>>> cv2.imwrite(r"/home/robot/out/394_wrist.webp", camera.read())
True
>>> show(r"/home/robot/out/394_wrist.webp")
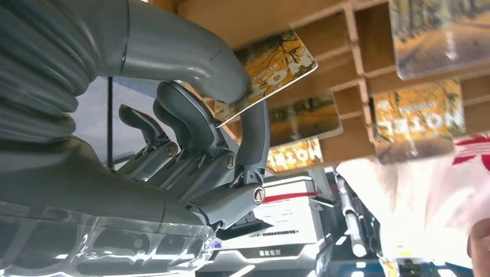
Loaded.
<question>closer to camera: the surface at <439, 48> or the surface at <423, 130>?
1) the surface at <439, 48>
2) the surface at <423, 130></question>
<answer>1</answer>
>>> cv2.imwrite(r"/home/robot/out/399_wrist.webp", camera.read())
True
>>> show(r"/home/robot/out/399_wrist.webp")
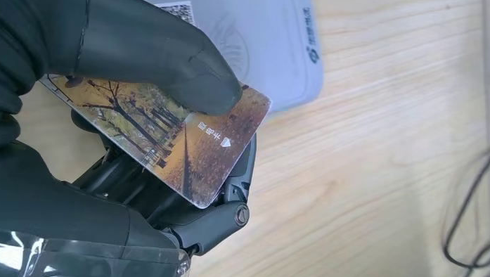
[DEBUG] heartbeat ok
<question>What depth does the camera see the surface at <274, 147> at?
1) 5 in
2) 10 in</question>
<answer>2</answer>
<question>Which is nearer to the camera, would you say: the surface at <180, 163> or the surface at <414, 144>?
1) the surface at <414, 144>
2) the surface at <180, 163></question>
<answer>2</answer>
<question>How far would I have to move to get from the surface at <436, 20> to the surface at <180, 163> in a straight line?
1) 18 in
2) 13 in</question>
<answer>2</answer>
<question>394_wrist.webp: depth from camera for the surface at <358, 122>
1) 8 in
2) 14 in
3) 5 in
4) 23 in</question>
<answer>1</answer>
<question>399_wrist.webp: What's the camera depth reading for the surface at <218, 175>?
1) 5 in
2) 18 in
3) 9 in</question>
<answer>1</answer>
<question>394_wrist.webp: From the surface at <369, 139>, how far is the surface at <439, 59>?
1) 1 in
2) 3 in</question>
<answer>2</answer>
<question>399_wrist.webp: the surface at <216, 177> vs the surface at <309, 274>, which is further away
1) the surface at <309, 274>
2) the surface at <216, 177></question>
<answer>1</answer>
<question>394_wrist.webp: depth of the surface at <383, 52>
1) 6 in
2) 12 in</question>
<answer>1</answer>
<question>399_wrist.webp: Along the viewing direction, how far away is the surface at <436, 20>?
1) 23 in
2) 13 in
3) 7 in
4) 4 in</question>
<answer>2</answer>
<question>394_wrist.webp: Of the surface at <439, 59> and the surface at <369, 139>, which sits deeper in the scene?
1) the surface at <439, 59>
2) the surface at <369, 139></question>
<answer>2</answer>
